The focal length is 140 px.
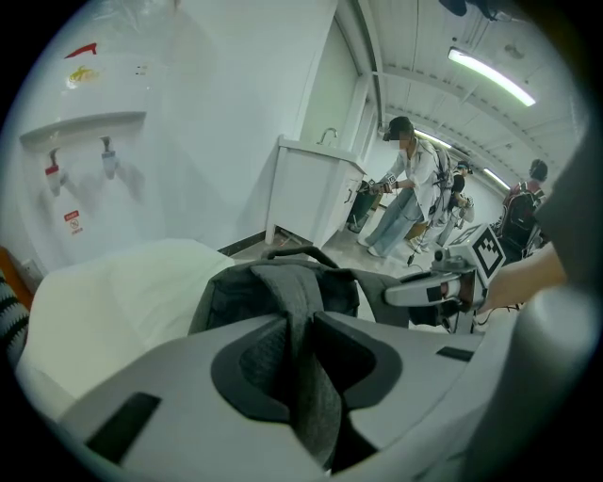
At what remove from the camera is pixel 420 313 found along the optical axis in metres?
0.150

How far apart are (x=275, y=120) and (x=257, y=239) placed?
85.0 centimetres

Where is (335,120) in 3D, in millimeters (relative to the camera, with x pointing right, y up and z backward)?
(481, 1598, -1580)

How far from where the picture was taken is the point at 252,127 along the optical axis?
61.4 cm

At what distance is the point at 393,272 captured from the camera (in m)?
1.256

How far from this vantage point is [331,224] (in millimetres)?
972

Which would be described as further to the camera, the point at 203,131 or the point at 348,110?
the point at 348,110

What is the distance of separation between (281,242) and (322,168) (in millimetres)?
709

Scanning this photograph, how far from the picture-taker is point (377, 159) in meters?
3.759

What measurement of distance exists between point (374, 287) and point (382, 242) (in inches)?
58.73

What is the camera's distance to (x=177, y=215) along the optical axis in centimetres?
50.8

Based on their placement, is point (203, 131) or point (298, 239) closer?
point (203, 131)

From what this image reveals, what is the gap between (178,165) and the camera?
42.1cm

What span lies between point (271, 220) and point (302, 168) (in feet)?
1.503

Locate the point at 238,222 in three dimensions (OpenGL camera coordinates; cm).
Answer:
(-39.5, 9.8, -86.3)

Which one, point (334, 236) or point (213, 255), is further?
point (334, 236)

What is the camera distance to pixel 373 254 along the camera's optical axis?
4.727 feet

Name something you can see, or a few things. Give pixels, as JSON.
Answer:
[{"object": "grey strap", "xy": [316, 404]}]
